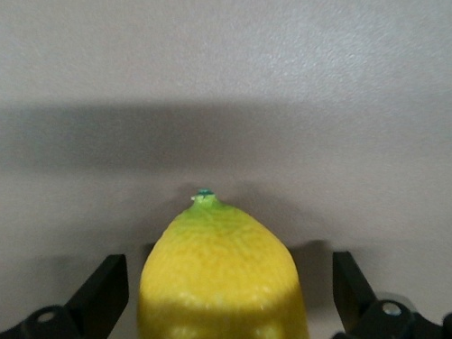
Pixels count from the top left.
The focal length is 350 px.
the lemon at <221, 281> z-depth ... 11 centimetres
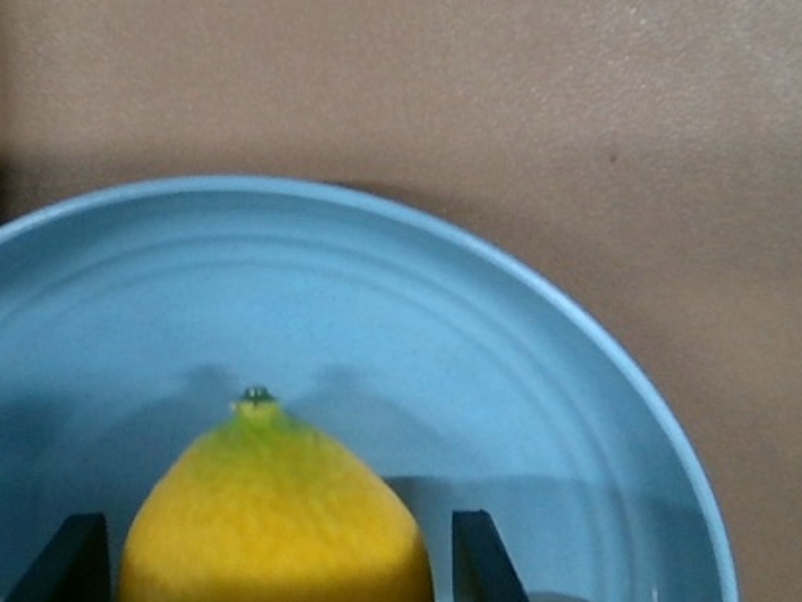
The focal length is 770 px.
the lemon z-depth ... 12 centimetres
